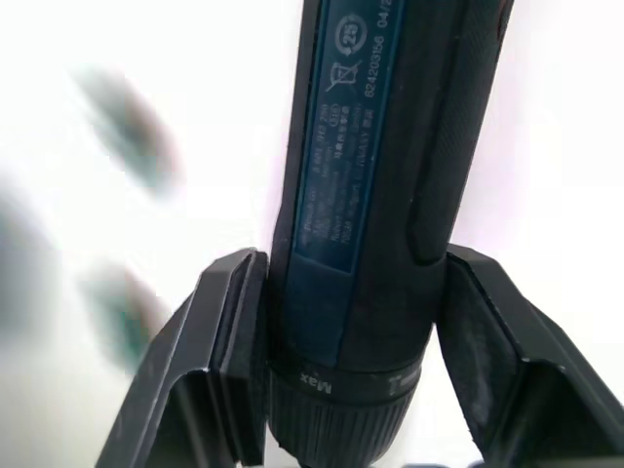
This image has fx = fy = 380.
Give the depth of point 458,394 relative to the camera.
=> 7.8 cm
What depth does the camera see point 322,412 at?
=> 8.1 cm
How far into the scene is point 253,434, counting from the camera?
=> 6.3 cm
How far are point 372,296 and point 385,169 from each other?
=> 2.4 cm
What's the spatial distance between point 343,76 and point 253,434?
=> 6.1 cm
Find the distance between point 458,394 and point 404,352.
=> 1.4 cm
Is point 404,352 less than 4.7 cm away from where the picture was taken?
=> no
